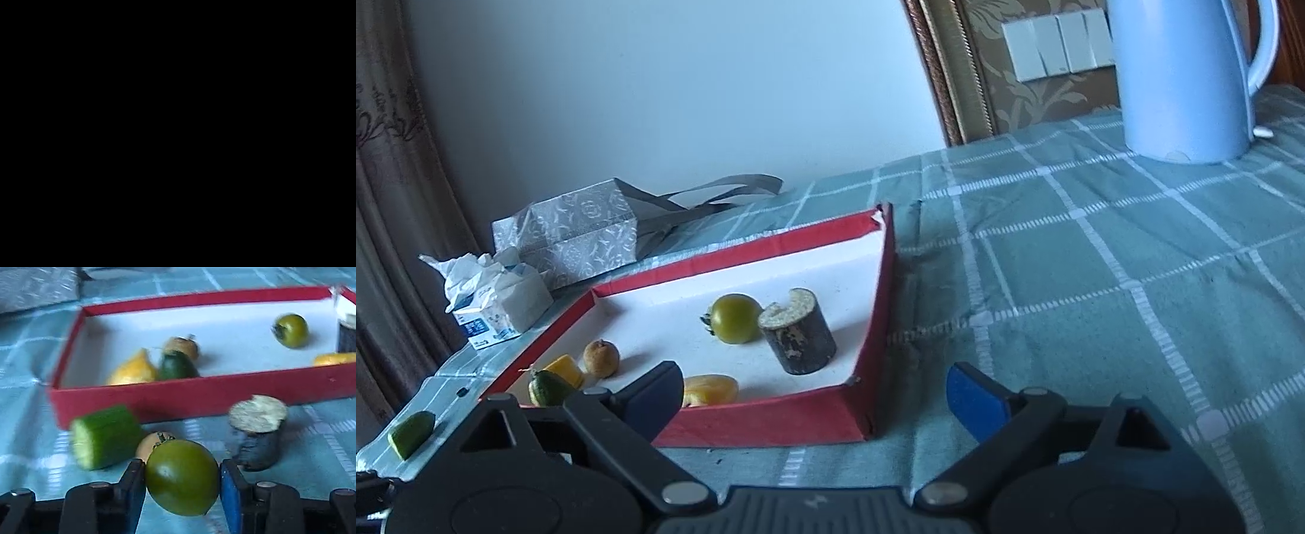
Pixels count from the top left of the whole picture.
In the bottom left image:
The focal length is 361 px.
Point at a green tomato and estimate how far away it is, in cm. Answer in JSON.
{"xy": [182, 470], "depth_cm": 14.1}
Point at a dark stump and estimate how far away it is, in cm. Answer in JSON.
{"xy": [354, 333], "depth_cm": 30.1}
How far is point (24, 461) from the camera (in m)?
0.218
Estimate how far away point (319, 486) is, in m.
0.191
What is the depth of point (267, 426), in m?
0.196
